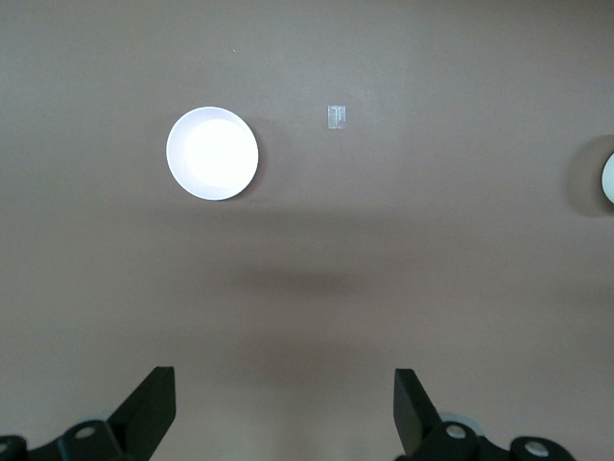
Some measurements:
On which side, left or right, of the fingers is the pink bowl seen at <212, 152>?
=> Left.
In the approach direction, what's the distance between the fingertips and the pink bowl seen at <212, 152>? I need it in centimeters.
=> 37.3 cm.
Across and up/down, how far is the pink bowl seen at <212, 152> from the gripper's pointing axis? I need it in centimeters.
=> Left 12.8 cm, then up 14.6 cm.
